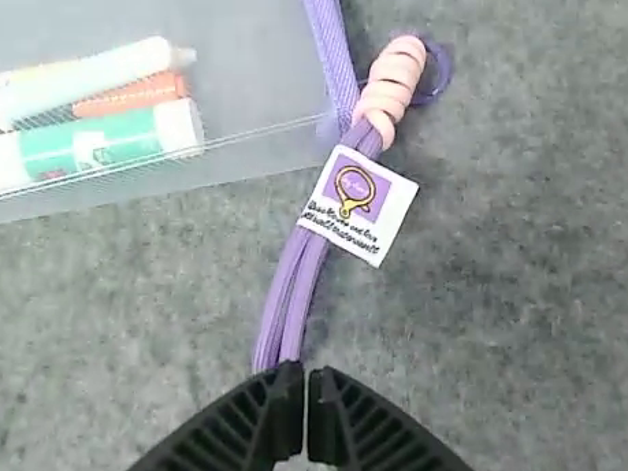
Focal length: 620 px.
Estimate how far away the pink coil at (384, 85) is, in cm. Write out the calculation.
Actual span ≈ 1.7 cm
Edge pixels: (368, 79), (412, 97)
Span in the image = √((412 - 368)² + (97 - 79)²) = 48 px
Distance from the camera = focal length × actual span / span in the image = 620 × 1.7 / 48 = 22.0 cm
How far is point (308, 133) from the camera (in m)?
0.24
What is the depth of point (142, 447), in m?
0.22
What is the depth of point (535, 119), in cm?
23.6
